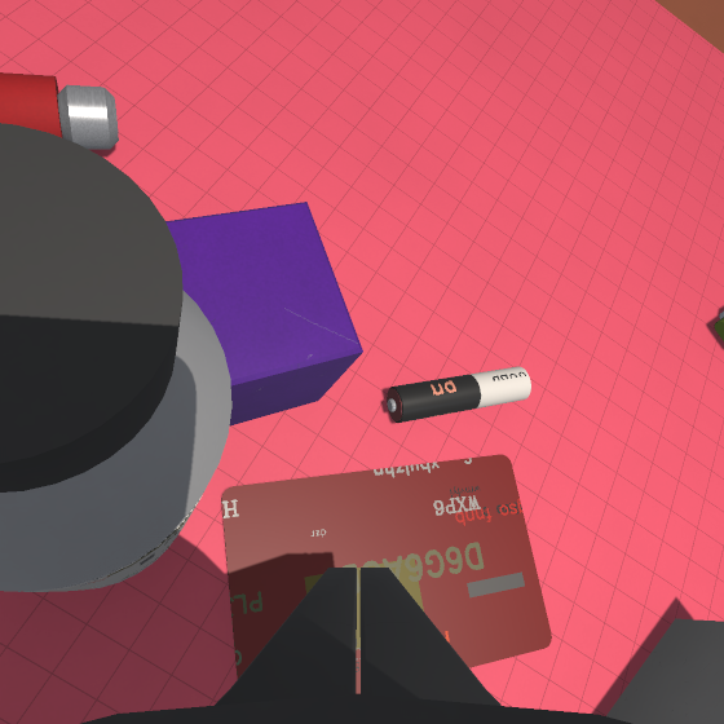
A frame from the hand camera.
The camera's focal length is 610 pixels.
How far apart are the battery at column 458, row 393 and the block at column 268, row 304 in real space, point to point (cm)? ~6.8 cm.
How far is the bottle at column 96, row 372 away from the plug at column 61, row 110 (cm)? ~14.1 cm.
What's the distance to the block at column 268, row 304 from the camera position (cm)? ~13.0 cm.
Estimate the camera's range to the battery at column 458, row 393. Answer in cm. ~17.4 cm.
Is it the case that the bottle at column 96, row 372 lies farther from the camera than the plug at column 61, row 110? Answer yes or no. No.
Need depth of the surface at column 398, row 17 from the camera. Answer in cm. ~23.4 cm.
